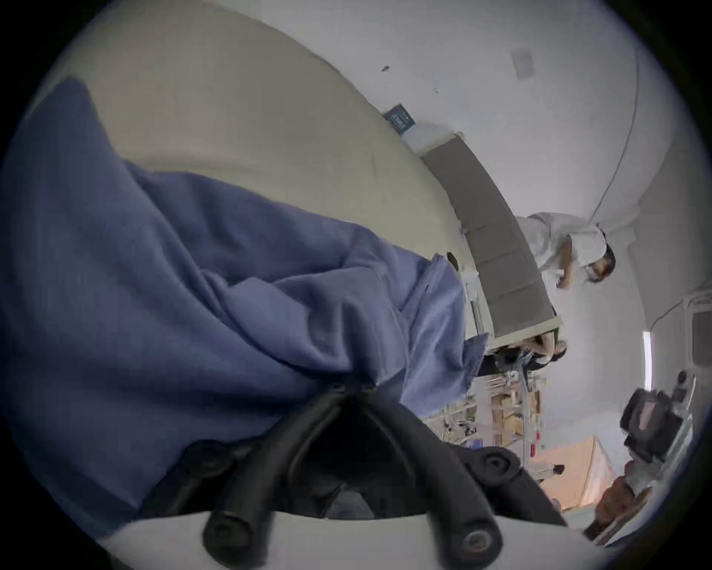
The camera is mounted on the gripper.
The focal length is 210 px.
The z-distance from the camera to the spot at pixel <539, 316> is 64.5 cm.
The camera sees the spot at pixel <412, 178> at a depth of 56.6 cm.
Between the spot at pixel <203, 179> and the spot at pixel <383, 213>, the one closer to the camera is the spot at pixel <203, 179>.
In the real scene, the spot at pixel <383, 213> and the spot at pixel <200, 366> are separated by 26.6 cm, point to point.
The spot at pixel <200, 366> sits 7.1 cm from the camera.
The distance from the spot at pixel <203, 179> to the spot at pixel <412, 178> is 60.6 cm.
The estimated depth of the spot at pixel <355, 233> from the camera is 14.0 cm.
